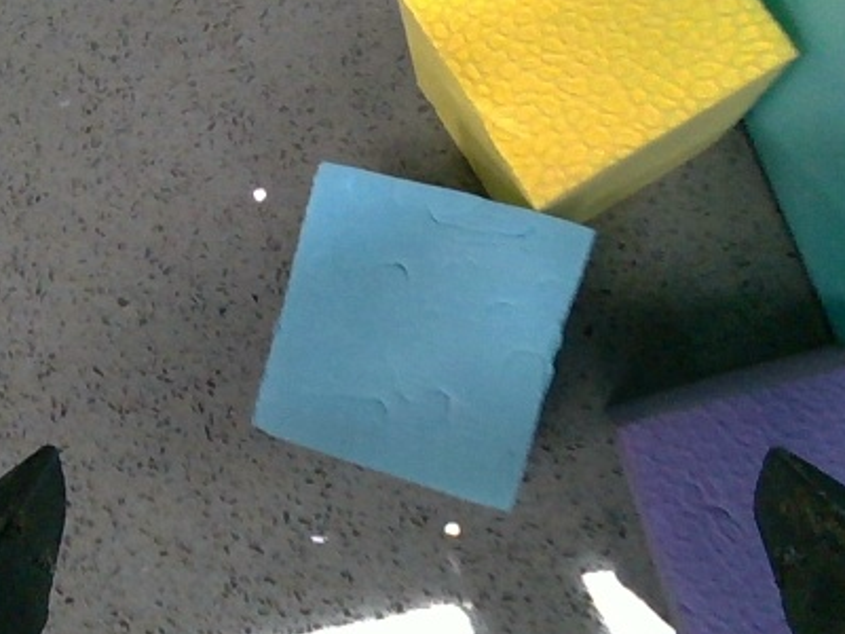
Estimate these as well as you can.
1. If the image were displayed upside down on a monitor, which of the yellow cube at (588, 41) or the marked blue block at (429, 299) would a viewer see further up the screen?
the marked blue block
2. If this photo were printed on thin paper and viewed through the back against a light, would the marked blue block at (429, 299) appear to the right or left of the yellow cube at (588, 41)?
right
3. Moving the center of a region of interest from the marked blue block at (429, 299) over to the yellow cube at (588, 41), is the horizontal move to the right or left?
right
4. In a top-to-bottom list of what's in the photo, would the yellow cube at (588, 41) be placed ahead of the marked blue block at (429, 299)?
yes
